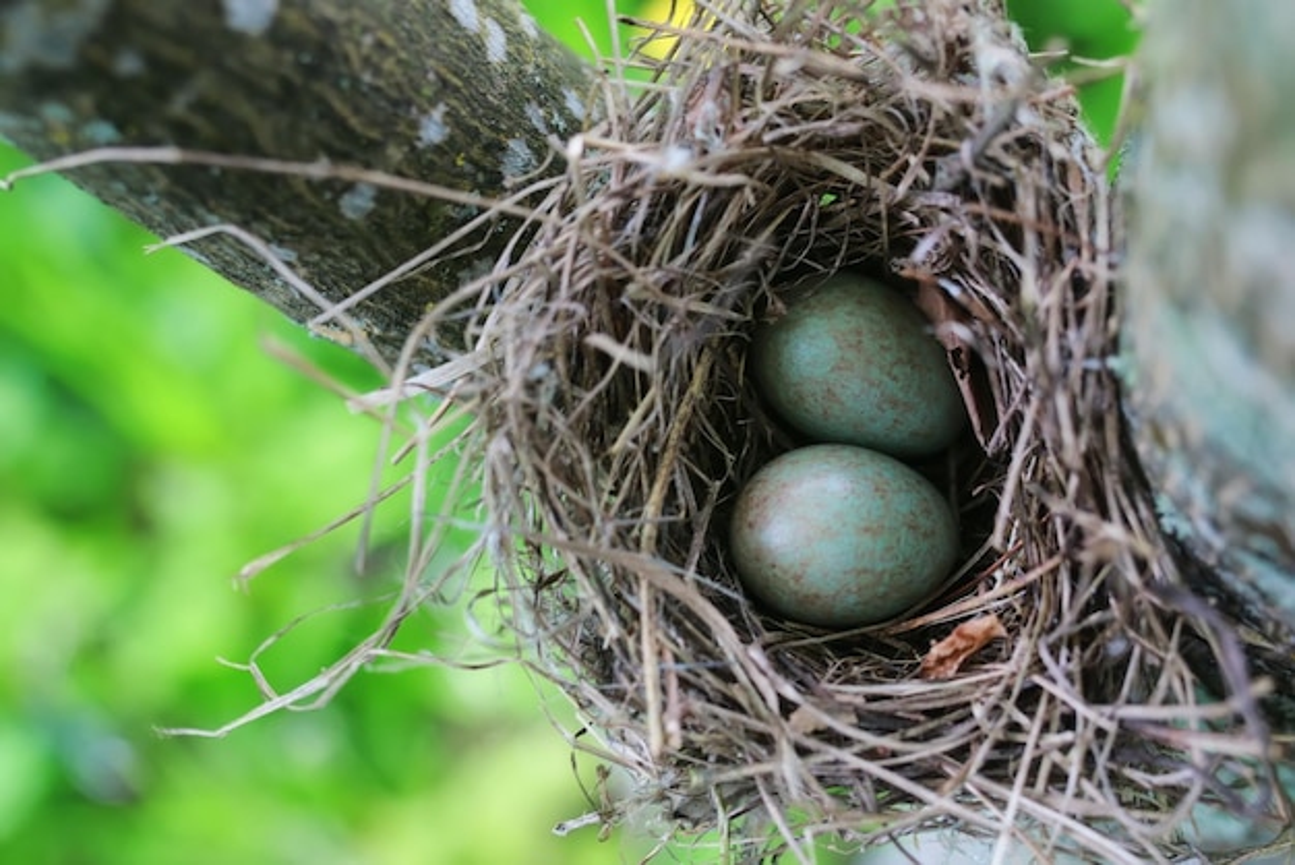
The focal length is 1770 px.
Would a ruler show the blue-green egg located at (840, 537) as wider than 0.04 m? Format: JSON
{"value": false}
